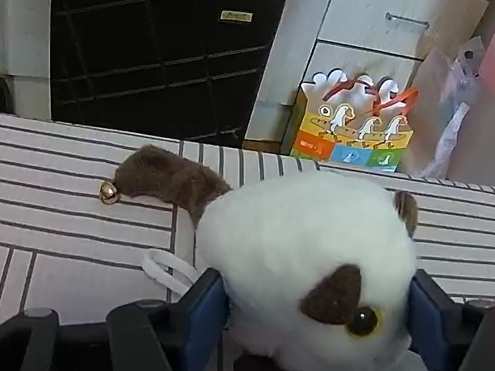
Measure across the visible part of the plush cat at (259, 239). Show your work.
Physical size ≈ 5.6 cm
Edges: (243, 351), (269, 178)
Apparent size = √((269 - 243)² + (351 - 178)²) = 175 px
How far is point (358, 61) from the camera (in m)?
1.106
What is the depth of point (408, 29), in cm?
106.2
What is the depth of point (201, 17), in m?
0.715
